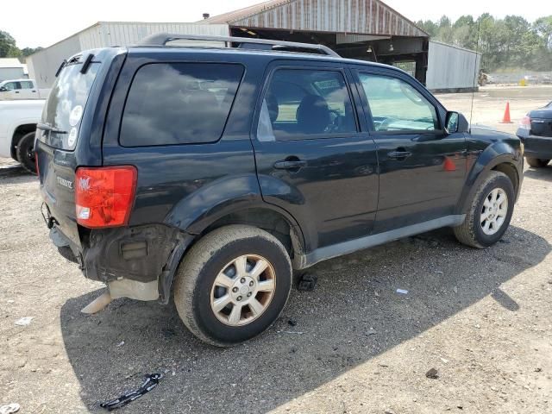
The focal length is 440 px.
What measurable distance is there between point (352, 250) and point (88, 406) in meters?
2.10

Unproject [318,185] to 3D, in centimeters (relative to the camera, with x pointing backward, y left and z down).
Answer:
(-312, -30, -15)

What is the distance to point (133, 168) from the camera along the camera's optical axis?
95.7 inches

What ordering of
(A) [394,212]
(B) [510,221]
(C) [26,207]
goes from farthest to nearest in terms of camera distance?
(C) [26,207] → (B) [510,221] → (A) [394,212]

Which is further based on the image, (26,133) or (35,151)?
(26,133)

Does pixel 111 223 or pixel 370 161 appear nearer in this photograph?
pixel 111 223

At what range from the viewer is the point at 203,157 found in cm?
264

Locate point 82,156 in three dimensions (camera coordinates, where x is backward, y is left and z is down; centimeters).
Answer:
(-239, 105, -27)

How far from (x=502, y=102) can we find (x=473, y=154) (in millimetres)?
24839

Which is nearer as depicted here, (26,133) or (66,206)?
(66,206)

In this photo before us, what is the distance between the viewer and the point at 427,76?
36.7 m

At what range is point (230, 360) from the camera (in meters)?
2.85

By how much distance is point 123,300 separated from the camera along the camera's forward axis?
3.63 m

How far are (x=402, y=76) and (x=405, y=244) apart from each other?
71.9 inches

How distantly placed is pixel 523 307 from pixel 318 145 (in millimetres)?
2069

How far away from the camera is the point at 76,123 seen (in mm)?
2525

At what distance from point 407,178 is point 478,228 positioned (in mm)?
1253

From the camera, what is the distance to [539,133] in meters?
7.50

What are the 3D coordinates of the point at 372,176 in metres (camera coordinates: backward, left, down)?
(-3.41, -0.75, -0.24)

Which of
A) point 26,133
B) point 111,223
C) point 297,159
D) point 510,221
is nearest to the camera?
point 111,223

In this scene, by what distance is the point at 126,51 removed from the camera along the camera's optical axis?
2.51 metres

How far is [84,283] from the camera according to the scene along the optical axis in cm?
392

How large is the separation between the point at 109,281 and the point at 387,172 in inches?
86.5
